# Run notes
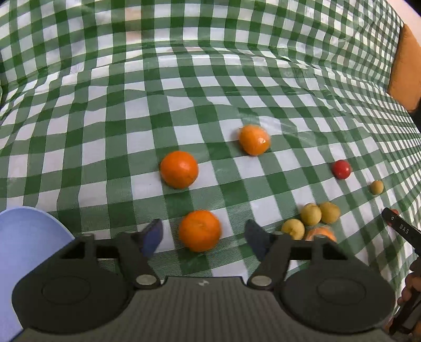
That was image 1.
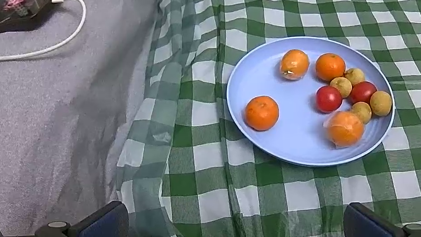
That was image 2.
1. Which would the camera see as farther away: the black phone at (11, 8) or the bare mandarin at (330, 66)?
The bare mandarin.
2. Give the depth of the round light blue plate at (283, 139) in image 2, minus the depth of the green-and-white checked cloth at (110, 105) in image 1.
4.6 inches.
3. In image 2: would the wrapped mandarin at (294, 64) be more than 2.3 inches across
Nope.
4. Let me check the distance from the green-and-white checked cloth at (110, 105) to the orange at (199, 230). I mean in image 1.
8.2 inches.
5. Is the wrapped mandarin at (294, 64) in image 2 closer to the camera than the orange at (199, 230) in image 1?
Nope.
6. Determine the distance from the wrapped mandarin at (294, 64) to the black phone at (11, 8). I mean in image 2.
13.3 inches.
